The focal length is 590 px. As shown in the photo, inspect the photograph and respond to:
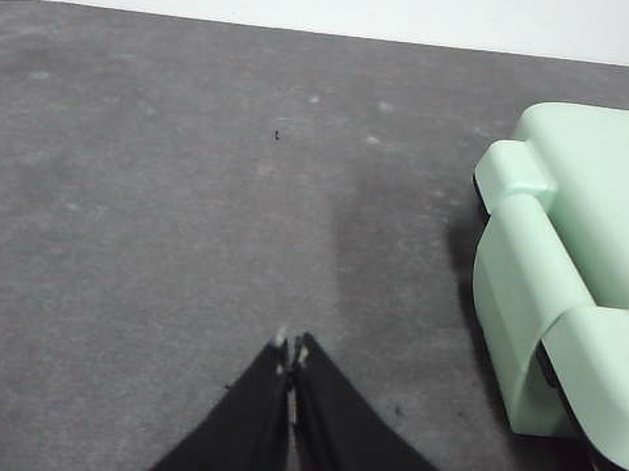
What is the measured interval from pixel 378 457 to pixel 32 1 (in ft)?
2.43

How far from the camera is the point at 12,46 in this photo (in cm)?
54.7

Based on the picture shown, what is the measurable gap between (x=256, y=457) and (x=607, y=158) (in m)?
0.26

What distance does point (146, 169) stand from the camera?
1.290 feet

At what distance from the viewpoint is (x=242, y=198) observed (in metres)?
0.38

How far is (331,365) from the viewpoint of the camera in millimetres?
103

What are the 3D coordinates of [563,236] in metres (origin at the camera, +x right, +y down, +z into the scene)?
(0.104, 0.000, 0.255)

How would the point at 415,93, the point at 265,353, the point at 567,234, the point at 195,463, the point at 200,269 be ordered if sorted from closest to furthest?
the point at 195,463 < the point at 265,353 < the point at 567,234 < the point at 200,269 < the point at 415,93

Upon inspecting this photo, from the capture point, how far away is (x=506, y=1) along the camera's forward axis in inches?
26.16

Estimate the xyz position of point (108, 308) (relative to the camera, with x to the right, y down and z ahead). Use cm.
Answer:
(-9.9, 3.5, 28.6)

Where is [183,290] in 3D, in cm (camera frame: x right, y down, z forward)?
(-6.7, 2.8, 30.3)

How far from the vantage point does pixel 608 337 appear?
0.634 feet

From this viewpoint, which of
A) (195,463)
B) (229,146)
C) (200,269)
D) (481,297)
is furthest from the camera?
(229,146)

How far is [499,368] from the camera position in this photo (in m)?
0.27

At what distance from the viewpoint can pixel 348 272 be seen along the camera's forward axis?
1.087 ft

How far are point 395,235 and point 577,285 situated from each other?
15.3cm

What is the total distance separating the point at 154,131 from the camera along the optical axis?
438 millimetres

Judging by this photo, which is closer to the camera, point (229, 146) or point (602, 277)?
point (602, 277)

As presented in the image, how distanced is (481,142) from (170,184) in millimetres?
256

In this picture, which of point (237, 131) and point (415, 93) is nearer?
point (237, 131)

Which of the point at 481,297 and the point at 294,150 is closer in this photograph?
the point at 481,297

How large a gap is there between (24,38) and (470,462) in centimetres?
55.1

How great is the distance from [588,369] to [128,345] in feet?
0.61
